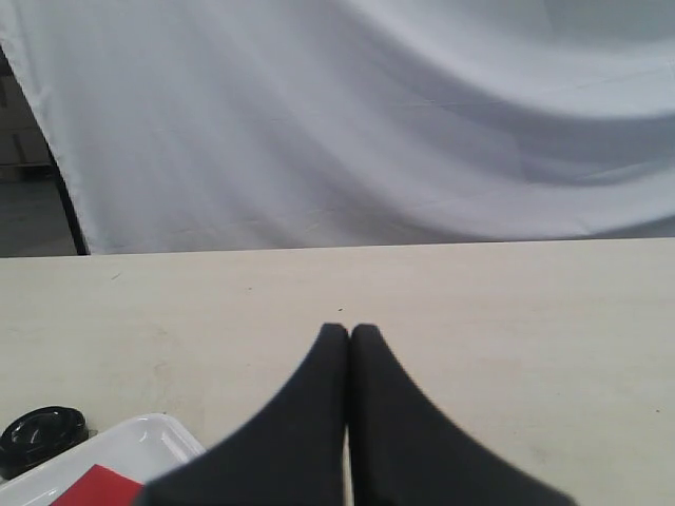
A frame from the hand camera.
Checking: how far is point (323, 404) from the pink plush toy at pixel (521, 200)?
Not in the image

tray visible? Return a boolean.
True

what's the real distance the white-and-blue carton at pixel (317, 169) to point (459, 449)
White-and-blue carton not found

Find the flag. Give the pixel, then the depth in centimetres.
Not in view

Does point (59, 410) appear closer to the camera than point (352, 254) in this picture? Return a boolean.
True

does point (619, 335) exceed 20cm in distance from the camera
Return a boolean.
True

